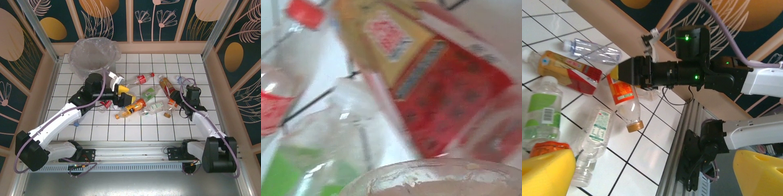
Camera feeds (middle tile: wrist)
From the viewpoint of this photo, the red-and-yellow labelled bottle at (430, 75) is 14.6 centimetres away.
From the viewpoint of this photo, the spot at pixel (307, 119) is 23.5 centimetres away.
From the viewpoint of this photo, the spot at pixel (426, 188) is 8.4 centimetres away.
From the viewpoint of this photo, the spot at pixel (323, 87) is 30.8 centimetres away.
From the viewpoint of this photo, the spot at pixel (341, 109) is 22.0 centimetres away.
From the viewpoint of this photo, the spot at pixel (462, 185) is 8.4 centimetres away.
